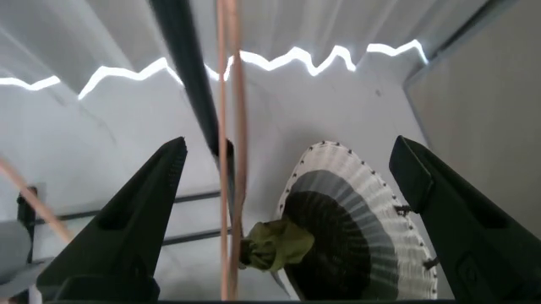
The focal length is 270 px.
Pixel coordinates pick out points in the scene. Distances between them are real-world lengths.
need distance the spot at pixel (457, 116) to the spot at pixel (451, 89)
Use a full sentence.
The estimated distance from the spot at pixel (451, 89) to the spot at pixel (457, 116) is 4.1 inches.

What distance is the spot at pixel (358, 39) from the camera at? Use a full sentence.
Seen from the camera, the spot at pixel (358, 39) lies at a depth of 45.2 inches.

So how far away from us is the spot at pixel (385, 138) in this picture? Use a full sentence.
Along the camera's viewing axis, the spot at pixel (385, 138) is 46.9 inches out.

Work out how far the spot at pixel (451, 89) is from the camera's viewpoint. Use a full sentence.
The camera sees the spot at pixel (451, 89) at a depth of 41.6 inches.

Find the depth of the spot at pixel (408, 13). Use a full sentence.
The spot at pixel (408, 13) lies at roughly 41.5 inches from the camera.

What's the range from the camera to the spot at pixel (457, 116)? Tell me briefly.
The depth of the spot at pixel (457, 116) is 41.3 inches.

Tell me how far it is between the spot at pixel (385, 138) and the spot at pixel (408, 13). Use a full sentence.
The spot at pixel (385, 138) and the spot at pixel (408, 13) are 19.8 inches apart.

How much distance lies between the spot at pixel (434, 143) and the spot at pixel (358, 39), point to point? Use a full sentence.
A string stretched from the spot at pixel (434, 143) to the spot at pixel (358, 39) would measure 21.7 inches.

